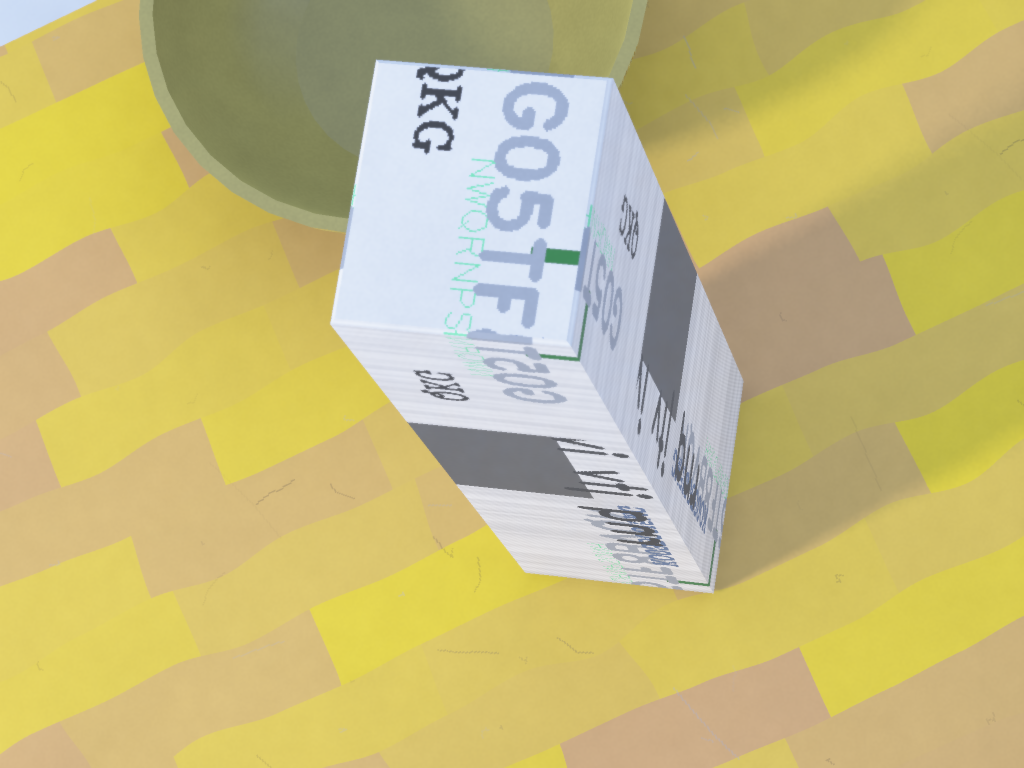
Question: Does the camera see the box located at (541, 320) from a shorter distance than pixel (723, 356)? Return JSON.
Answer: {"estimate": true}

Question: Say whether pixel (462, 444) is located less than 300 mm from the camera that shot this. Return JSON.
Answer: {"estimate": false}

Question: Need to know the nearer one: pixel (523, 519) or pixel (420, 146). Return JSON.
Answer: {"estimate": "pixel (420, 146)"}

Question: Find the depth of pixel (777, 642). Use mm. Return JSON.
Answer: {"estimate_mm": 704}

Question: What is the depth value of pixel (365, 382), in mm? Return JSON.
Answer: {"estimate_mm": 737}

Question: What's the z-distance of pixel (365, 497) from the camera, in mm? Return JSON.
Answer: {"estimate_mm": 730}

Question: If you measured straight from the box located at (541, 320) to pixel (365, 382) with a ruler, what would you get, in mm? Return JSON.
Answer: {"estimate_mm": 193}

